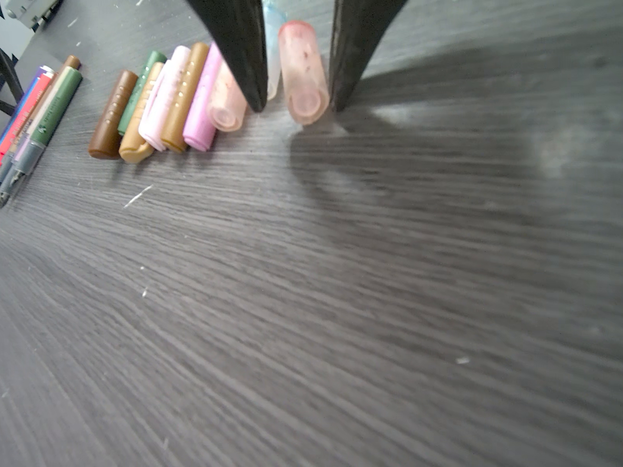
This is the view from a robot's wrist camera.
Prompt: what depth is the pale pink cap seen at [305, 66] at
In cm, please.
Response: 9.6

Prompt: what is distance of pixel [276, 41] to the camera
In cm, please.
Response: 11.5

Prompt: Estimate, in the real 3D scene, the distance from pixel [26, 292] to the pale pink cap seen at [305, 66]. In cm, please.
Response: 21.7

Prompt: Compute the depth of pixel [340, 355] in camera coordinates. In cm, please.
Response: 6.8

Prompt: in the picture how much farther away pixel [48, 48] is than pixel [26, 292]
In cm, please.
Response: 24.6

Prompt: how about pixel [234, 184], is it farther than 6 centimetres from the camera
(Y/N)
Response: Y.

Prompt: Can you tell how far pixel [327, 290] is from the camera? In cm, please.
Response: 7.6

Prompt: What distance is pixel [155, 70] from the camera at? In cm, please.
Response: 15.3

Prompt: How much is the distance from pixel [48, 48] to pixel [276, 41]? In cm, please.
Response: 53.7

